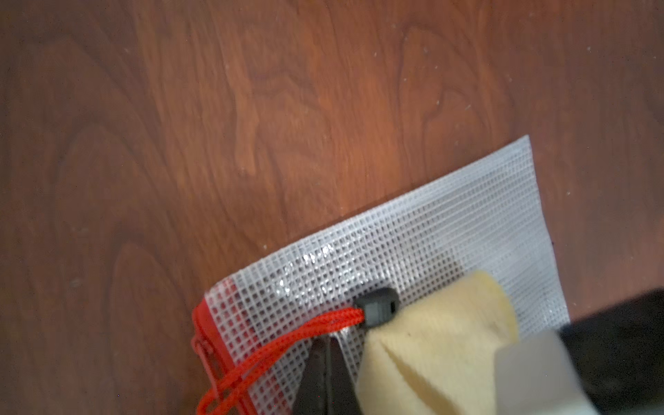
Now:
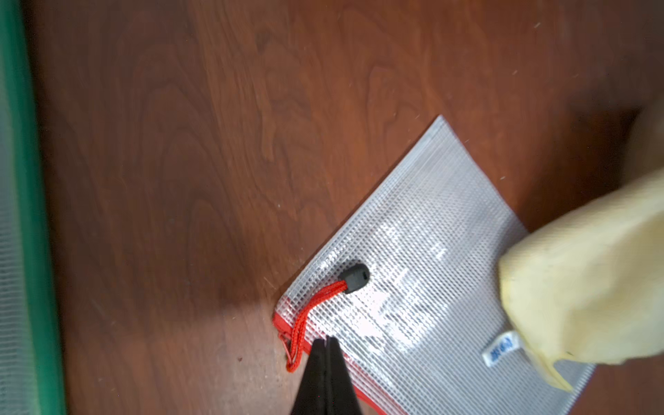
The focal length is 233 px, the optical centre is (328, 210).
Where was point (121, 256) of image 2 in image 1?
out of view
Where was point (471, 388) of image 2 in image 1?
out of view
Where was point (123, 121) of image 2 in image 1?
out of view
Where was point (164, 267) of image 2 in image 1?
[64, 363]
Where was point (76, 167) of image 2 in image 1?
out of view
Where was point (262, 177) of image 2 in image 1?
[237, 201]
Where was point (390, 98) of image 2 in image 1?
[433, 77]
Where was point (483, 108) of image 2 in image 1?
[550, 97]
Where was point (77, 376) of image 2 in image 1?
out of view
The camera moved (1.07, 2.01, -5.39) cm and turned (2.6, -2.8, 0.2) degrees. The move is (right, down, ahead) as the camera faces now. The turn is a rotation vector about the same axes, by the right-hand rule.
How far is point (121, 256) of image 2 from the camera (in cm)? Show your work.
Same point in image 1: out of view, so can't triangulate
Depth ≈ 12.6 cm
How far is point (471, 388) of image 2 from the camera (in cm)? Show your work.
Same point in image 1: out of view, so can't triangulate
Depth ≈ 17.3 cm
